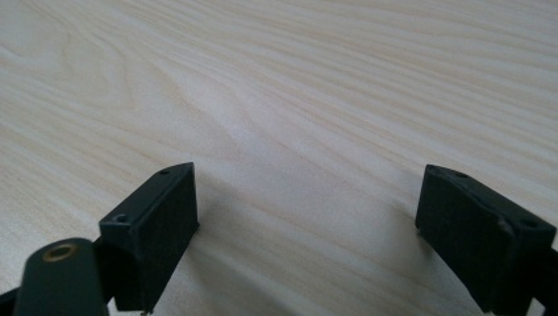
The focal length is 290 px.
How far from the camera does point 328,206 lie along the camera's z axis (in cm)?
10.5

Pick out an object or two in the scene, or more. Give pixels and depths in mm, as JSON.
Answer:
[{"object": "bare tabletop", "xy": [305, 223], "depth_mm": 102}]

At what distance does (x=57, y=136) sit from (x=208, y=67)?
0.072 meters

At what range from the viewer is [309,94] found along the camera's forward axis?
13.2 centimetres

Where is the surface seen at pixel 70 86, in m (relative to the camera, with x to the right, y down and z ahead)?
(-0.099, -0.034, 0.135)

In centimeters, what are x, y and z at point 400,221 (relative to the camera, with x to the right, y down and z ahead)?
(4.4, 2.3, 10.2)

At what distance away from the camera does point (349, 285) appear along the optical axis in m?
0.092

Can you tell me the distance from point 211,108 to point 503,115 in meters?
0.129

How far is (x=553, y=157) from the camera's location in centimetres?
11.5

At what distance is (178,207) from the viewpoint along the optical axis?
0.075 meters

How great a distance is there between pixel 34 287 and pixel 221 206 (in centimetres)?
6.1

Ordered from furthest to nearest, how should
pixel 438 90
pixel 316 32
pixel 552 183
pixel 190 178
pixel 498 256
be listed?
pixel 316 32, pixel 438 90, pixel 552 183, pixel 190 178, pixel 498 256

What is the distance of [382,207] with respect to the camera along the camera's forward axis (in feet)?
0.344

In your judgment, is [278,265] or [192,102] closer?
[278,265]

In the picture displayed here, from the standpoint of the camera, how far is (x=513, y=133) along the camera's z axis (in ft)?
0.396

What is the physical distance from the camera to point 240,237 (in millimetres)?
100

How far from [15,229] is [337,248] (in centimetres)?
11.4

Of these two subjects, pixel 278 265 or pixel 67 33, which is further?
pixel 67 33
